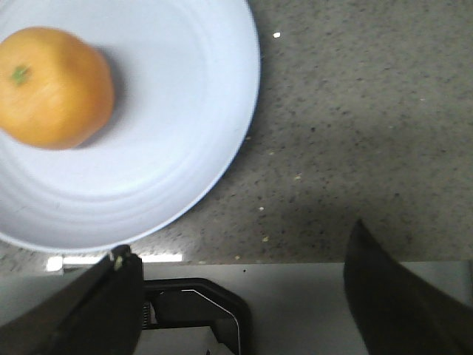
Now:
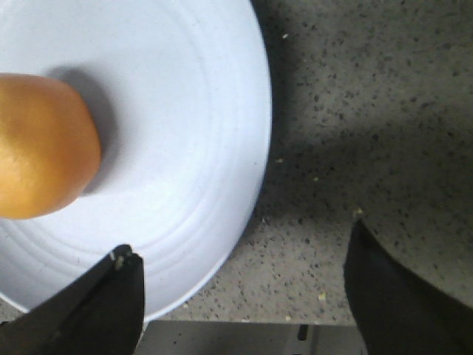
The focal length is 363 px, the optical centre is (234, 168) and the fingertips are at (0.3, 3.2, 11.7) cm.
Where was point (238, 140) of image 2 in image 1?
[223, 116]
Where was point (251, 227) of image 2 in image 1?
[219, 185]
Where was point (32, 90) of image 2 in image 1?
[82, 43]
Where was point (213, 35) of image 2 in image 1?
[216, 44]
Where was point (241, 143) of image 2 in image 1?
[226, 118]
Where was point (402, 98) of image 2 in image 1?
[331, 106]
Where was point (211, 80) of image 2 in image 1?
[209, 74]
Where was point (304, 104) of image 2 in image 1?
[270, 102]
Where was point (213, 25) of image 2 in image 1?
[218, 37]
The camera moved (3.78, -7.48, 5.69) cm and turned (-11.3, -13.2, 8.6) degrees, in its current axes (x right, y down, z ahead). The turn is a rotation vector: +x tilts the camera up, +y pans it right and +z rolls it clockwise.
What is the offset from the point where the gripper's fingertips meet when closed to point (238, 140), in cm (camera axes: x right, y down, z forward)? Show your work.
In image 1: (223, 116)
Lens distortion: small
Corrected for the turn = (223, 116) rotated by (11.3, 13.2, -8.6) degrees = (295, 34)
Disparity in y = 34 − 140 = -106 px
Pixels from centre = 34 − 168 = -134 px
Depth = (focal length × move down − pixels from centre × move ahead) / disparity = (363 × (-7.48) − (-134) × 5.69) / (-106) = (-2715.24 − (-762.46)) / (-106) = -1952.78 / (-106) = 18.4 cm
Right of the camera = (x − centre x) × depth / focal length = (238 − 234) × 18.4 / 363 = 0.2 cm
Down from the camera = (y − centre y) × depth / focal length = (140 − 168) × 18.4 / 363 = -1.4 cm
From the fingertips = (right, down, depth) − fingertips = (0.2, -1.4, 18.4) − (0.3, 3.2, 11.7) = (-0.1, -4.6, 6.7) cm
If I closed now, would that point be between the fingertips? no
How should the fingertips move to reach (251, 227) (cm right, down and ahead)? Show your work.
In image 1: (219, 185)
Lens distortion: small
Corrected for the turn = (219, 185) rotated by (11.3, 13.2, -8.6) degrees = (301, 108)
Disparity in y = 108 − 227 = -119 px
Pixels from centre = 108 − 168 = -60 px
Depth = (focal length × move down − pixels from centre × move ahead) / disparity = (363 × (-7.48) − (-60) × 5.69) / (-119) = (-2715.24 − (-341.4)) / (-119) = -2373.84 / (-119) = 19.9 cm
Right of the camera = (x − centre x) × depth / focal length = (251 − 234) × 19.9 / 363 = 0.9 cm
Down from the camera = (y − centre y) × depth / focal length = (227 − 168) × 19.9 / 363 = 3.2 cm
From the fingertips = (right, down, depth) − fingertips = (0.9, 3.2, 19.9) − (0.3, 3.2, 11.7) = (0.6, 0.0, 8.2) cm
If I closed now, would that point be between the fingertips? no
